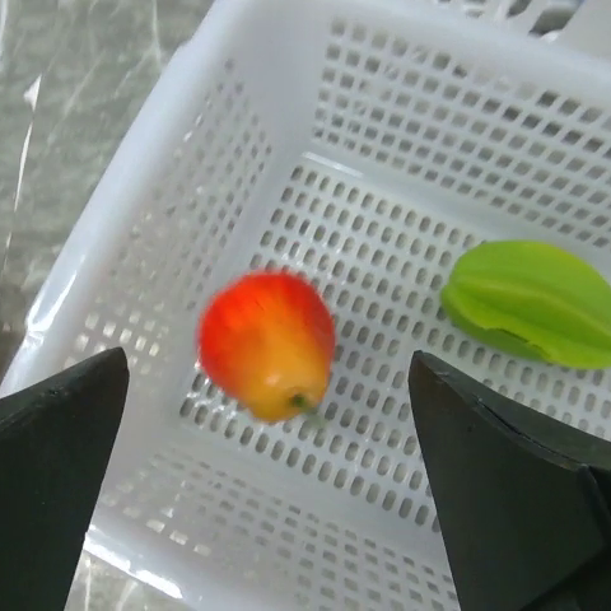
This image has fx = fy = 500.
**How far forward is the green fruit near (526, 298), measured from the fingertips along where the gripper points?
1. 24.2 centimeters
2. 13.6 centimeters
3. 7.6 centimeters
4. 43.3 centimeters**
3.

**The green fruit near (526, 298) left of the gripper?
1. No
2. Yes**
1.

